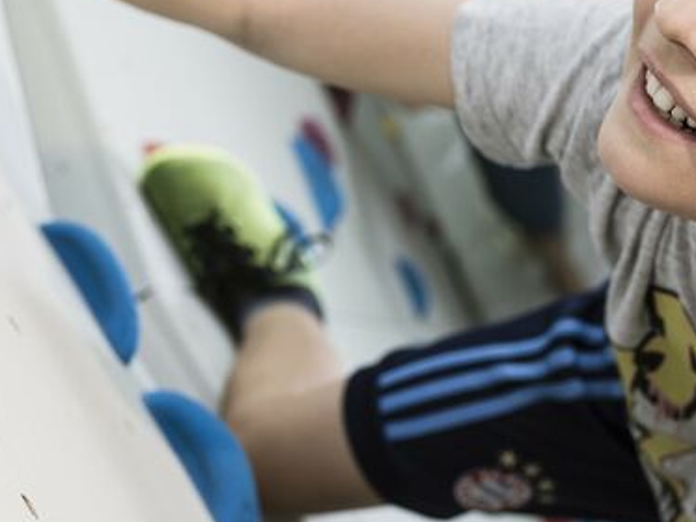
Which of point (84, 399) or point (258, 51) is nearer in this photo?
point (84, 399)

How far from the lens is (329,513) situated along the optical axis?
1170mm

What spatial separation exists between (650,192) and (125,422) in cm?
29

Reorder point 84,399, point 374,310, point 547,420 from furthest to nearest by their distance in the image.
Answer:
point 374,310 → point 547,420 → point 84,399

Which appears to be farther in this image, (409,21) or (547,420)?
(547,420)

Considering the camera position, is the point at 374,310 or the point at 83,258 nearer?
the point at 83,258

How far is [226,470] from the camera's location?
37.9 inches

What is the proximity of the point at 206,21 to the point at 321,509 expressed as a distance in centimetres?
37

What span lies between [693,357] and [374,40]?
25cm

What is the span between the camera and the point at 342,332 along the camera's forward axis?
1.48 metres

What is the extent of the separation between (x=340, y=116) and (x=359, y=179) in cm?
12

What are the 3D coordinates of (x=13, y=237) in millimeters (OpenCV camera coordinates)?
(-177, -12, 880)

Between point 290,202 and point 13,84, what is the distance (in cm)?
45

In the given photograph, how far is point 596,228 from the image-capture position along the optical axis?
3.10 feet

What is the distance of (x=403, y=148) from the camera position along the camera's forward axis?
2265 mm

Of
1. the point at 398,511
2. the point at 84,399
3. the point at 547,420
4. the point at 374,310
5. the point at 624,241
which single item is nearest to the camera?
the point at 84,399

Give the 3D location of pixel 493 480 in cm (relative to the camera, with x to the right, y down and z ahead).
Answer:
(10, 15, 113)

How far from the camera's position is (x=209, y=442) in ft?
3.19

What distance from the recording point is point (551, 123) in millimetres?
892

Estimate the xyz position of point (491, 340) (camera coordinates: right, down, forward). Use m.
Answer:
(0.10, 0.06, 1.14)

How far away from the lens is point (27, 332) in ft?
2.45

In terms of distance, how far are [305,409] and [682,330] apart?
32 cm

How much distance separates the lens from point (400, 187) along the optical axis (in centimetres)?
221
